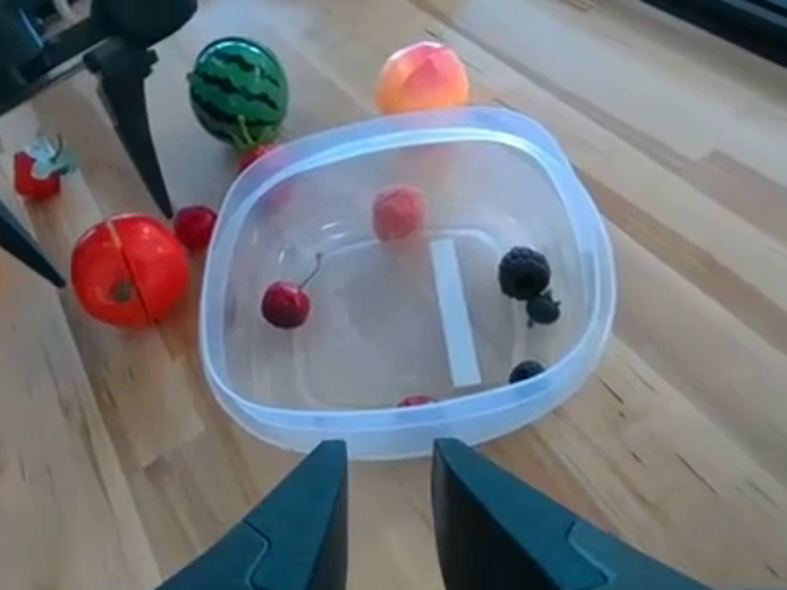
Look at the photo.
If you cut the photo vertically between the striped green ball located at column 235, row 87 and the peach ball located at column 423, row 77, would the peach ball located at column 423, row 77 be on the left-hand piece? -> no
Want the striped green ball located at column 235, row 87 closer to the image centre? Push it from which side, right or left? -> left
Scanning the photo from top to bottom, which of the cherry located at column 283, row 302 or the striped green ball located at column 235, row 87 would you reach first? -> the striped green ball
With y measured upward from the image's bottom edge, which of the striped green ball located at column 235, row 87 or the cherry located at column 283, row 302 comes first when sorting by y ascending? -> the cherry
